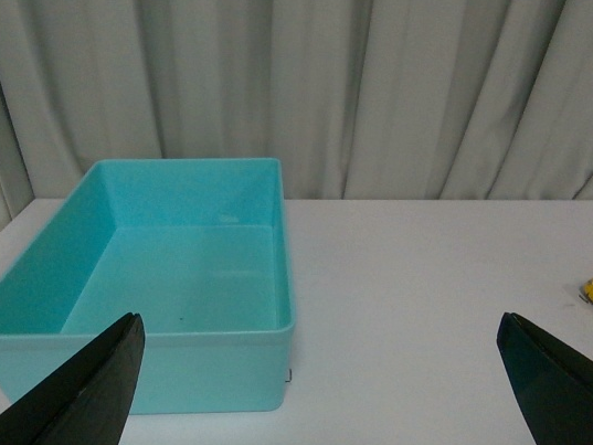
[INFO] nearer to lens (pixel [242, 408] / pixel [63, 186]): pixel [242, 408]
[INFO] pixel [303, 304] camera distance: 19 in
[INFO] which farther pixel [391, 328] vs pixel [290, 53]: pixel [290, 53]
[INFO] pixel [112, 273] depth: 20 in
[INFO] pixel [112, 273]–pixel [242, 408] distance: 10 in
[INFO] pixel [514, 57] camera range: 23 in
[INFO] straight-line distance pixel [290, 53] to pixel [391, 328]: 14 in
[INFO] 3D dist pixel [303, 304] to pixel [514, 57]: 16 in
